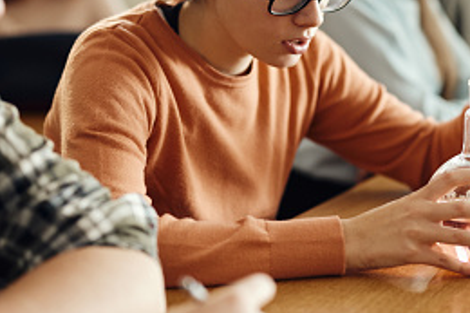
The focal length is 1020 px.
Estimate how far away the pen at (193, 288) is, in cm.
77.6
